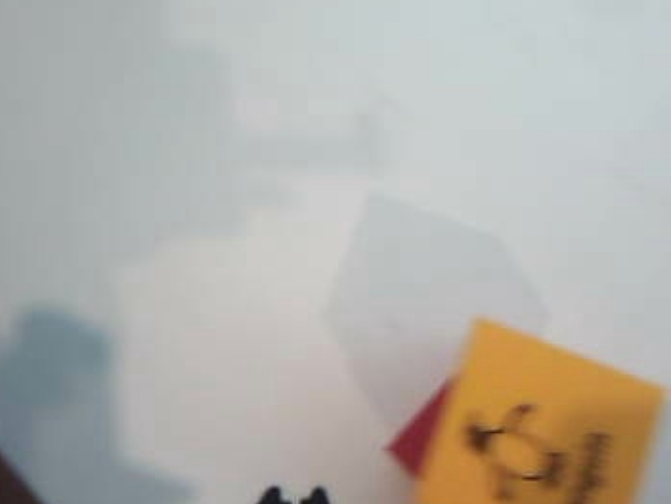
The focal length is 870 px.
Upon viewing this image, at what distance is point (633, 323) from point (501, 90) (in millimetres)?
96

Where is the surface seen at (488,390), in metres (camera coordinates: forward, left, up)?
(0.209, -0.037, -0.033)

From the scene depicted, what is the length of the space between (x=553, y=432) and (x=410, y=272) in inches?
4.66

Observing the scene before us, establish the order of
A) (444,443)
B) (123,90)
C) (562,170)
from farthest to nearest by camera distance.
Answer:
(123,90) > (562,170) > (444,443)

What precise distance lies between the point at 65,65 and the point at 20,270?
8.4 cm

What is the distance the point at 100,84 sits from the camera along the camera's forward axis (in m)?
0.350

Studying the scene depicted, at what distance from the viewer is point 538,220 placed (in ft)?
1.010

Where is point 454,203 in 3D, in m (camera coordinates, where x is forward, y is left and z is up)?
(0.315, -0.043, 0.018)

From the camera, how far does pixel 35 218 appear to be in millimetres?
347

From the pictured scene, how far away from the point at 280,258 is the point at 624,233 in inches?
4.91

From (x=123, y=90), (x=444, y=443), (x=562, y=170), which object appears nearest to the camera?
(x=444, y=443)

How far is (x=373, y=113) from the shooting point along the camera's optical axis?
325mm

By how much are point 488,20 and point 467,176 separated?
0.061 m

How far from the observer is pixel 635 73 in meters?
0.306

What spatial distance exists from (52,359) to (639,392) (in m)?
0.222

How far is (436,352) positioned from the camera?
31.0 cm

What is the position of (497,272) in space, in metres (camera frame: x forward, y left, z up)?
(0.309, -0.058, -0.007)

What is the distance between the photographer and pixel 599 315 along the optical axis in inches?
11.82

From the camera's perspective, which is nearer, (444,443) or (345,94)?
(444,443)

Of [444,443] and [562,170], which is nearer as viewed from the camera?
[444,443]

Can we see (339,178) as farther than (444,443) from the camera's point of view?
Yes

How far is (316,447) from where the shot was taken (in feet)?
1.031

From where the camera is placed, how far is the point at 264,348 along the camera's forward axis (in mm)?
323
